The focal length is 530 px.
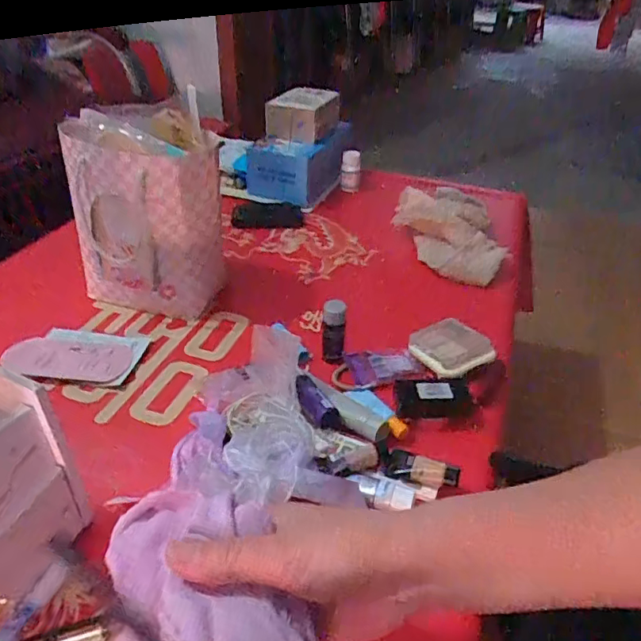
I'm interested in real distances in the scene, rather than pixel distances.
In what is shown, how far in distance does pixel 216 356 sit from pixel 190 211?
0.153 meters

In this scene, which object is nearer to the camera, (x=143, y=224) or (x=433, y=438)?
(x=433, y=438)

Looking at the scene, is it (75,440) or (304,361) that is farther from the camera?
(304,361)

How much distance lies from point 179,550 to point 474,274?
21.03 inches

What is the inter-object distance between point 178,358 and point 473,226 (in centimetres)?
45.0

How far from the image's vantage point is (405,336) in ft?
2.370

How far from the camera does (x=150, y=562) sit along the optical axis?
0.303 metres

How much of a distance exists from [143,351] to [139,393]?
0.208 ft

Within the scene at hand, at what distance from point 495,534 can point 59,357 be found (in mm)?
450

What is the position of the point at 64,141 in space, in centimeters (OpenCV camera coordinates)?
(-26.2, -18.3, 54.5)

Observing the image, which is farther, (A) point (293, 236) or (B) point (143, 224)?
(A) point (293, 236)

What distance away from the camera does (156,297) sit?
1.974 ft

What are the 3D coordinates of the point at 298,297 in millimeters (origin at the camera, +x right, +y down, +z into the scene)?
(-30, -32, 733)

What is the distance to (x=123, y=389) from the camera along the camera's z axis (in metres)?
0.519

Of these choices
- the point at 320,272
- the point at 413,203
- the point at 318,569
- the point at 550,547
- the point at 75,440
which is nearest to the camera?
the point at 318,569

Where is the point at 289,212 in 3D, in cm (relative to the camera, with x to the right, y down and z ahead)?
(-5.0, -17.2, 84.4)

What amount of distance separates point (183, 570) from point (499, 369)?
1.243ft

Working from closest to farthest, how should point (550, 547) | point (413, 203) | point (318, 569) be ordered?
point (318, 569) < point (550, 547) < point (413, 203)

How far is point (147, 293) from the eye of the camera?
0.602 metres

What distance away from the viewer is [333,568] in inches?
10.16

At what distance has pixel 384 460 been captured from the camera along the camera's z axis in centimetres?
44.3

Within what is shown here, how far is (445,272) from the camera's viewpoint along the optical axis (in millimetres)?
699

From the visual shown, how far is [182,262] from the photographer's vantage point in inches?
22.65
